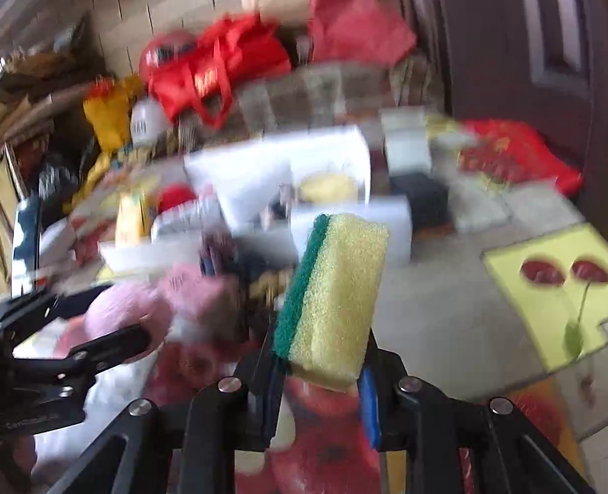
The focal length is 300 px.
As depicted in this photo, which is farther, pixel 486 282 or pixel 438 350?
pixel 486 282

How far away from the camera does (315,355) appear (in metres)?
0.081

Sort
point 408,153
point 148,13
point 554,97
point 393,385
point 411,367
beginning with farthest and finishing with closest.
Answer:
1. point 148,13
2. point 554,97
3. point 408,153
4. point 411,367
5. point 393,385

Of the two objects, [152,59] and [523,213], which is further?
[152,59]

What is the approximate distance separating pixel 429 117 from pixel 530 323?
1.636 ft

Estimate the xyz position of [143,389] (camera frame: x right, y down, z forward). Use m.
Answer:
(-0.117, 0.101, 0.180)

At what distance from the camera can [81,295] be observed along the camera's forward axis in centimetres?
18.2

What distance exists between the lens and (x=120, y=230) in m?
0.302

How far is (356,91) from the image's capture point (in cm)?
67.0

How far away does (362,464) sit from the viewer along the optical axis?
0.396 feet

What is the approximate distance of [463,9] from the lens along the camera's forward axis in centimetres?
50.1

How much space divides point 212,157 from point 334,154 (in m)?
0.200

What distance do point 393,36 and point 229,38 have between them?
1.346 ft

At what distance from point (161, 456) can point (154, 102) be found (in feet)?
3.427

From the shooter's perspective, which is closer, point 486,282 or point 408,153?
point 486,282

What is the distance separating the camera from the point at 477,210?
0.265 meters

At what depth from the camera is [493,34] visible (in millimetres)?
520

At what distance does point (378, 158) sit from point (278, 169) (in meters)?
0.176

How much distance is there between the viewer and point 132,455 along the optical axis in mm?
44

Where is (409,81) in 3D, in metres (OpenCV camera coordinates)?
(0.248, -0.399, 0.622)

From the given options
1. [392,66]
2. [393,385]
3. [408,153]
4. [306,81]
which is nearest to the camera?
[393,385]

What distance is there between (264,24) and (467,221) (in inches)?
29.28

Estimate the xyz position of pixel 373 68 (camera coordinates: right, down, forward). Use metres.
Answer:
(0.160, -0.426, 0.625)
